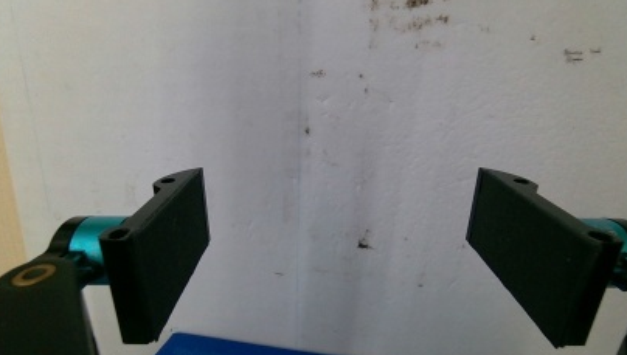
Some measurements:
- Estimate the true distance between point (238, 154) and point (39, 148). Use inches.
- Around 5.5 inches
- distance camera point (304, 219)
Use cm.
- Around 20.5 centimeters
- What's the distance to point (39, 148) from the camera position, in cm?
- Around 22.1 centimeters
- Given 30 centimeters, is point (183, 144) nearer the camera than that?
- Yes
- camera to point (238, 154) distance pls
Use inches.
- Around 7.9 inches
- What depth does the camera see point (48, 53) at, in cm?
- Around 20.4 centimeters
